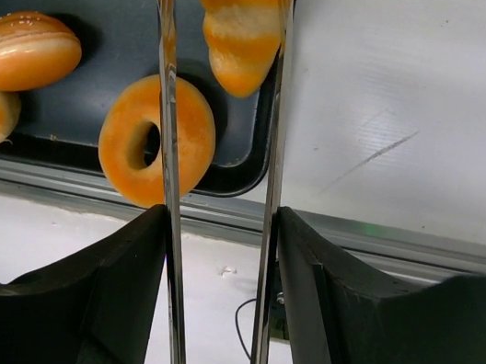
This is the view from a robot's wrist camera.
Suppose the picture is shown in a mirror. Does the round bun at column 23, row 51 then appear on the left?
=> no
After turning this image 90 degrees to the left, is the round bun in the top or bottom half?
=> bottom
